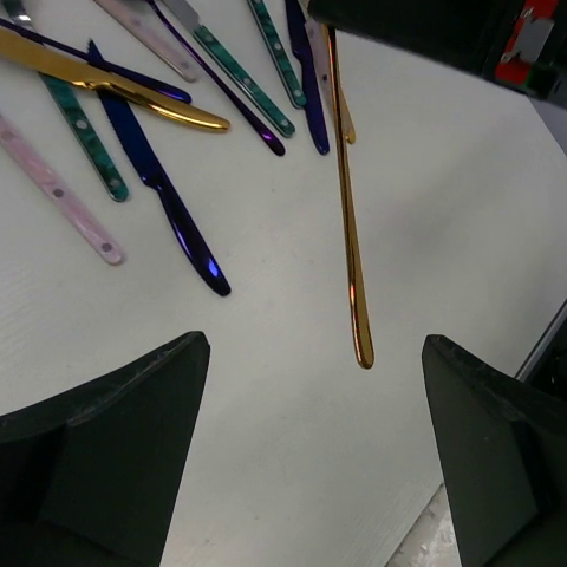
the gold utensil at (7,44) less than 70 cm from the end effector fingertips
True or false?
True.
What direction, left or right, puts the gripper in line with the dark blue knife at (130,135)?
Left.
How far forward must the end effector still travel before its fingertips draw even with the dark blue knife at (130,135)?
0.218 m.
